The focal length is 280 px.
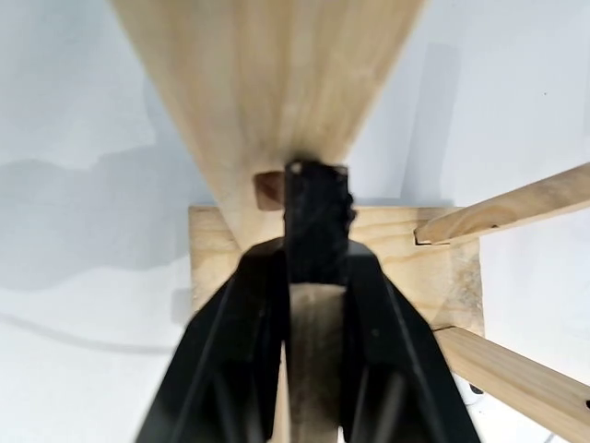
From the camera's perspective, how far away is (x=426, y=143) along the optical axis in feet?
0.851

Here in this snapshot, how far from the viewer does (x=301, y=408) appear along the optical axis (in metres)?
0.068

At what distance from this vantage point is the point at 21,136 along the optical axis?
161 millimetres

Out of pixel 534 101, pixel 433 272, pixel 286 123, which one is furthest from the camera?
pixel 534 101

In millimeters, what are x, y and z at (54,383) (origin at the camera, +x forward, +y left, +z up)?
(164, 144, -88)

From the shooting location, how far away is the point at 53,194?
166 millimetres

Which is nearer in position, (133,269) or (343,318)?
(343,318)

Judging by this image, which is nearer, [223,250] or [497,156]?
[223,250]

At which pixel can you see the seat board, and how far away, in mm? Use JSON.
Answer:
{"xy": [415, 268], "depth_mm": 233}

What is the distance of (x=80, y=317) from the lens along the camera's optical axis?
0.552 ft

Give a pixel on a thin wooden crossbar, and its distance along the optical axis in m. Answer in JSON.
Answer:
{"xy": [313, 351], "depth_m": 0.066}

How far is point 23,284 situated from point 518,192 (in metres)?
0.299

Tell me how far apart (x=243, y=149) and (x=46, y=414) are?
0.677 ft

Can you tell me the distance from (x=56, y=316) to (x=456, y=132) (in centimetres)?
34.8

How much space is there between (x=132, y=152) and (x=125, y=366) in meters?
0.135

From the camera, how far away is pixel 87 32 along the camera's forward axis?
17.2 cm

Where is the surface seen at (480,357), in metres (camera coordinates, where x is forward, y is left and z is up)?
(0.203, -0.132, -0.089)

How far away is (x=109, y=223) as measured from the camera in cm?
17.5

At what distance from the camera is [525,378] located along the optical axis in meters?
0.186
